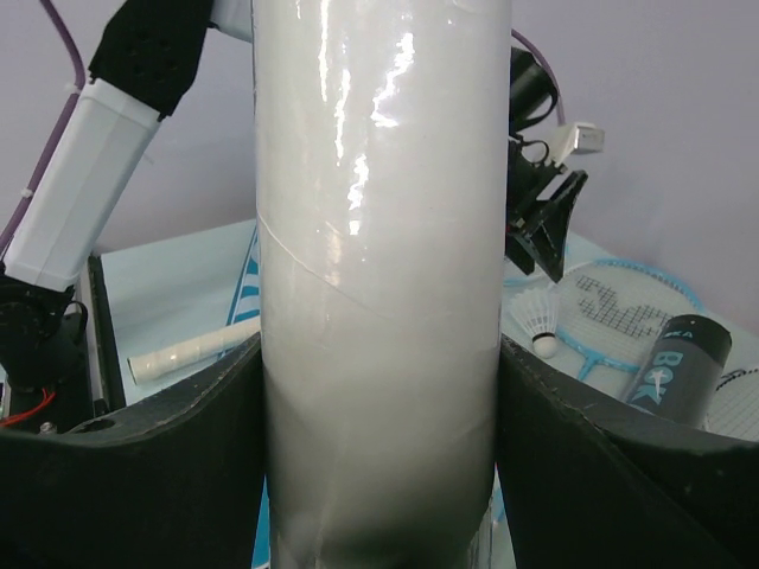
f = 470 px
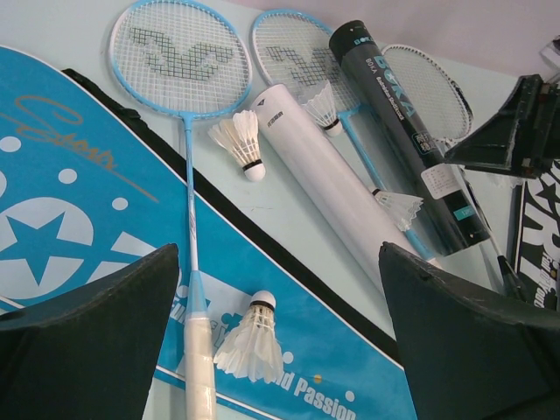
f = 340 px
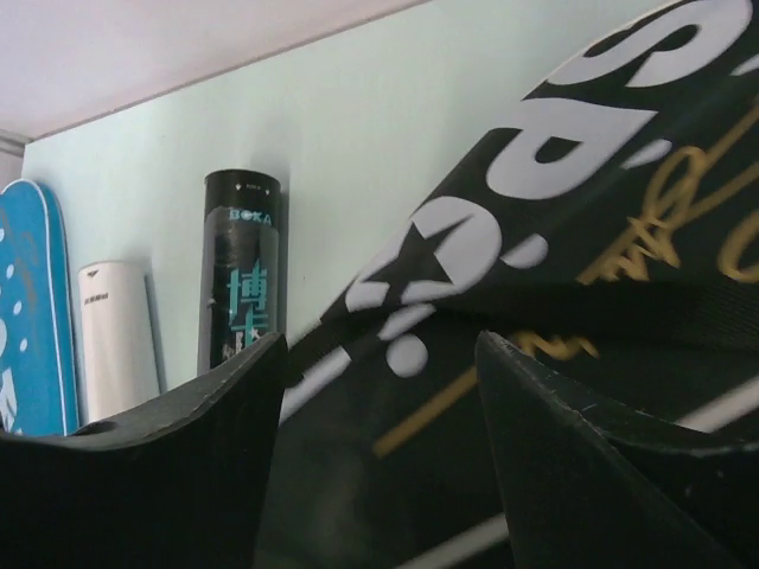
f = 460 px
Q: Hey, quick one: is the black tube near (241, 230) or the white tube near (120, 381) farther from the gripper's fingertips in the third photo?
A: white tube
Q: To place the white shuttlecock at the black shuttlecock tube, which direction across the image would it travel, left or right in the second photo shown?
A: right
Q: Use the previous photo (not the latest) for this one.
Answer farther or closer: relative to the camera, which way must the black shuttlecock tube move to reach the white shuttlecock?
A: closer
